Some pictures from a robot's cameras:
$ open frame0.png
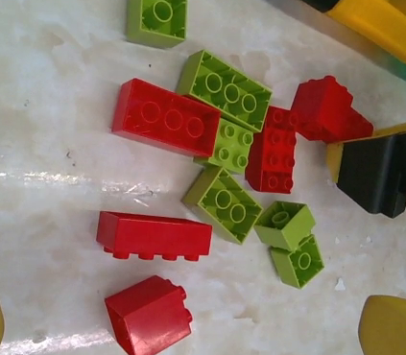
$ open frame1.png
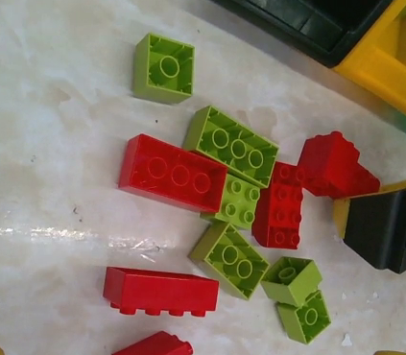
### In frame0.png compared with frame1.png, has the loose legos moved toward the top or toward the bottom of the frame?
Toward the top

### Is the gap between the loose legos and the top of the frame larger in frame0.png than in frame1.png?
No

